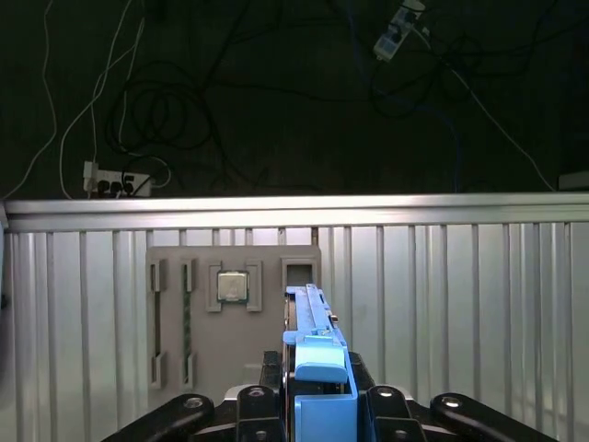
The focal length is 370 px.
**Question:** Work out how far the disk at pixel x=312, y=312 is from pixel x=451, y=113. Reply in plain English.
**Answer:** I'd say 131.9 cm.

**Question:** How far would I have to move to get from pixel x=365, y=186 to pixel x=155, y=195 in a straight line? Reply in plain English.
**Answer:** Looks like 73.5 cm.

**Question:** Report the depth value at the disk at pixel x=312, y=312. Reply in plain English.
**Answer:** That's 17.4 cm.

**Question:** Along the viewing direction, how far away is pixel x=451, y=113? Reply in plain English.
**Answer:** About 128.9 cm from the camera.

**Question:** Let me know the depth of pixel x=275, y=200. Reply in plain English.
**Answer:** Maybe 44.1 cm.

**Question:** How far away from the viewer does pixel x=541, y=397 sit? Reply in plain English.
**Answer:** Its depth is about 45.3 cm.

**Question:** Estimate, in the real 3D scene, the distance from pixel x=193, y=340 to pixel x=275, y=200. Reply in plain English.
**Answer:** The distance is about 19.2 cm.

